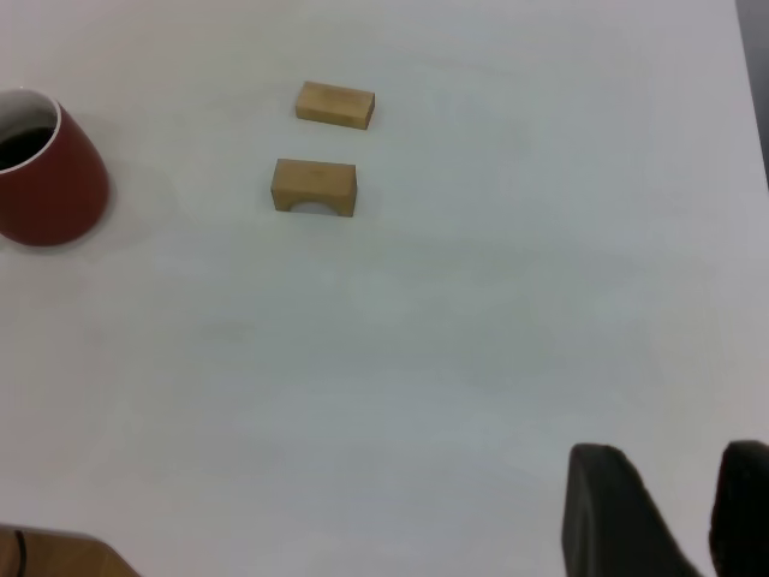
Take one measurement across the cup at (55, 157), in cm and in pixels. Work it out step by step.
Real span ≈ 11.0 cm
Opposite edges: (55, 101), (55, 245)
Apparent span = 245 - 101 = 144 px
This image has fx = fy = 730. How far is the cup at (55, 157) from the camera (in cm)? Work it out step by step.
Depth = focal length × real span / apparent span = 730 × 11.0 / 144 = 55.8 cm
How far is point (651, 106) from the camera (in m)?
0.648
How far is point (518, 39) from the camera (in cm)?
68.8
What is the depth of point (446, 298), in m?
0.557
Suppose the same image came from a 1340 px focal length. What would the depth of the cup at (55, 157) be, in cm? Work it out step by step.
Depth = focal length × real span / apparent span = 1340 × 11.0 / 144 = 102.4 cm
